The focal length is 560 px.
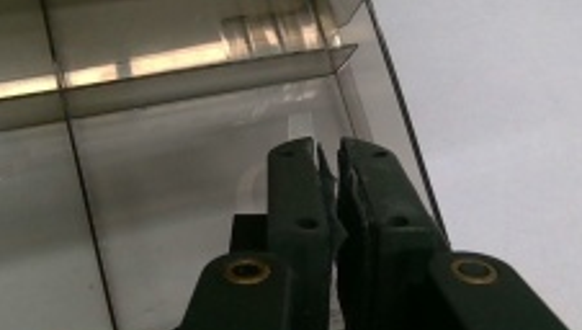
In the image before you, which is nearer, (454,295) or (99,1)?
(454,295)

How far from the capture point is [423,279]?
80mm

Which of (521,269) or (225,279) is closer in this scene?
(225,279)

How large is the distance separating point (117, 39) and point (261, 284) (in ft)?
0.327

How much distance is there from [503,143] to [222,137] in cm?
8.6

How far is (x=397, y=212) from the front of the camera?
0.278ft

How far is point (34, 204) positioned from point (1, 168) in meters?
0.012

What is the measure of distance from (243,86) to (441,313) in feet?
0.319

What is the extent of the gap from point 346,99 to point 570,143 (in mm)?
76

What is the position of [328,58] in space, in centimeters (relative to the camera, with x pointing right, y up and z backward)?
(1.1, 3.1, -16.3)

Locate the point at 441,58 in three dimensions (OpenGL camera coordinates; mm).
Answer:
(47, 33, -174)

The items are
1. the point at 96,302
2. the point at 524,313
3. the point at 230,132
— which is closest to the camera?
the point at 524,313

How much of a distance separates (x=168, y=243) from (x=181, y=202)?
11 mm

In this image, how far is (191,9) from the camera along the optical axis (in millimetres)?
157

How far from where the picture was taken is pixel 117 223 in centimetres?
13.5

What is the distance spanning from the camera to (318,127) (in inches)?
6.15

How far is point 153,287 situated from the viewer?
0.133 m

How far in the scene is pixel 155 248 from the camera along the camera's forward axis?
135 millimetres

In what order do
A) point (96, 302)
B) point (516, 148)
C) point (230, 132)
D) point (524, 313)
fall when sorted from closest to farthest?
point (524, 313), point (96, 302), point (230, 132), point (516, 148)

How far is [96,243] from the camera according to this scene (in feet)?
0.434

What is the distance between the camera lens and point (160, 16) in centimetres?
15.3

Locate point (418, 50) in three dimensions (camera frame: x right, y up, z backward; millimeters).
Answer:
(39, 35, -173)

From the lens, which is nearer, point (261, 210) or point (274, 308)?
point (274, 308)
